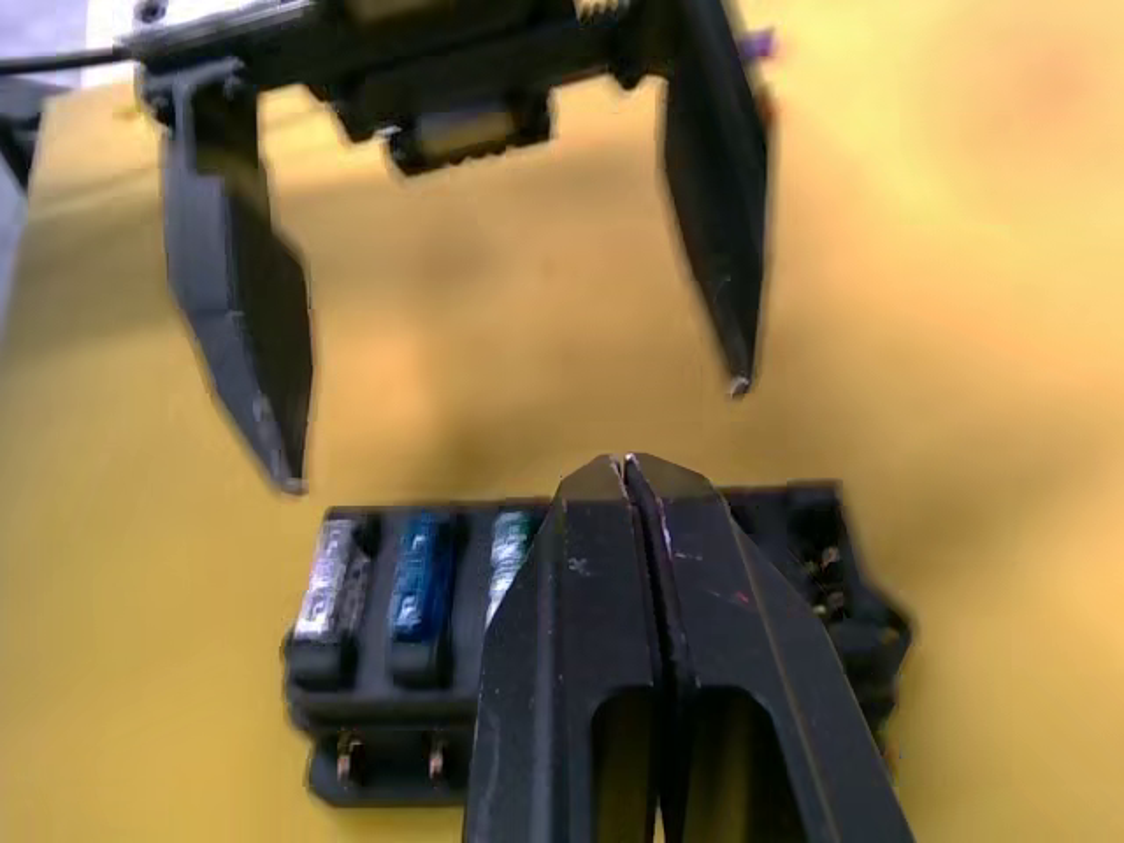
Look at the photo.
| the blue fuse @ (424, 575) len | 0.030m |
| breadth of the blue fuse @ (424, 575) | 0.010m |
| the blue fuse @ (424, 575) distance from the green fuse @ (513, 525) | 0.018m |
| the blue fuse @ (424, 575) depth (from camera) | 0.117m |
